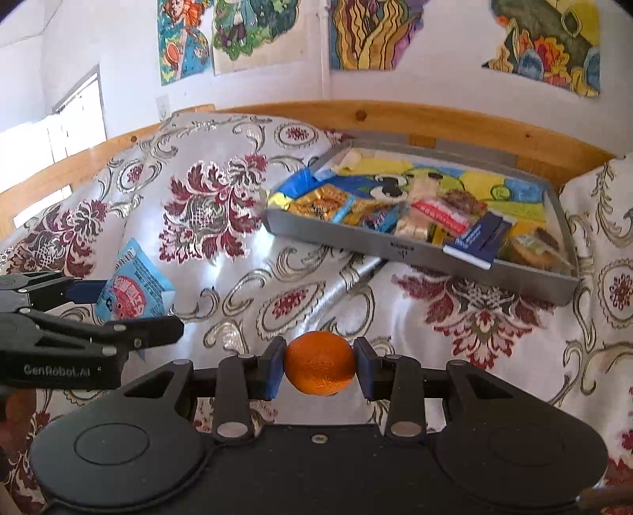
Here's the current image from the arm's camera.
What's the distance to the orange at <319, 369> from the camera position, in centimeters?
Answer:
12.3 cm.
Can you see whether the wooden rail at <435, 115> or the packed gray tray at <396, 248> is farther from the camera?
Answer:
The wooden rail.
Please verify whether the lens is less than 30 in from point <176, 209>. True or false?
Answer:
True.
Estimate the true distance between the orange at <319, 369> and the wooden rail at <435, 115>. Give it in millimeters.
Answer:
453 mm.
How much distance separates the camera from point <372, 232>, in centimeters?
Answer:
28.6 cm.
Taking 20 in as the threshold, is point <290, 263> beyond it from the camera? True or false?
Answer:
False.
